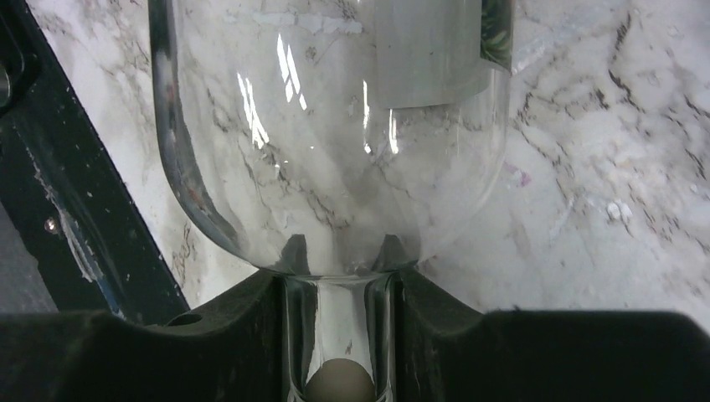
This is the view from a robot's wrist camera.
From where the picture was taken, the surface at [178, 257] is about 0.213 metres away.
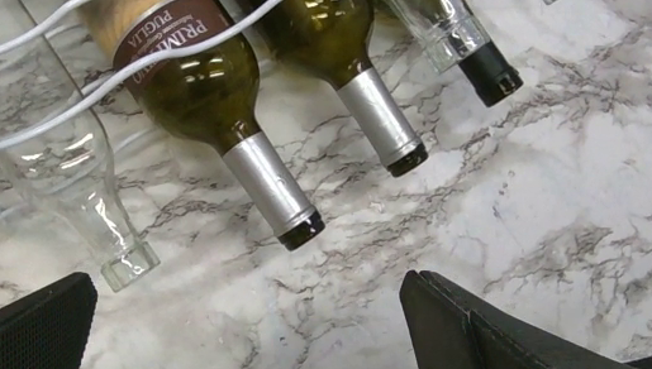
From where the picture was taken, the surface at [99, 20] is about 0.295 metres away.
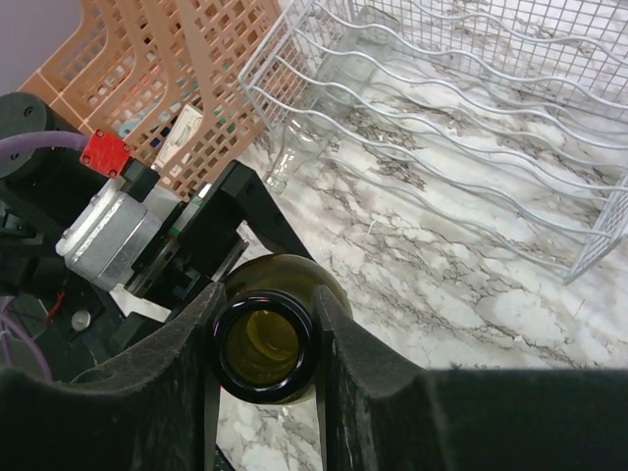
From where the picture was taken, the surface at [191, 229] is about 0.226 metres away.
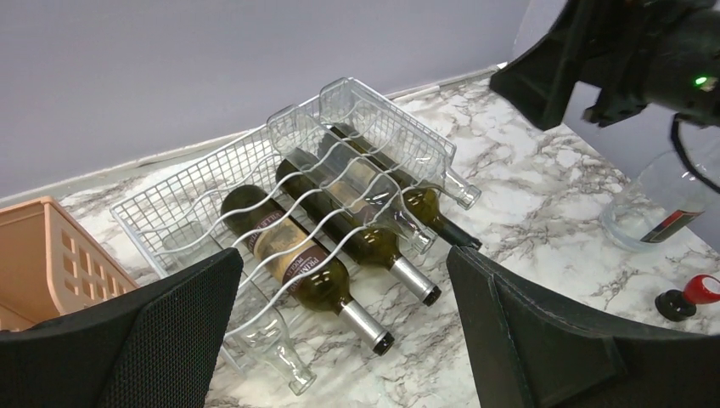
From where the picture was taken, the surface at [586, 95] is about 0.743 metres away.
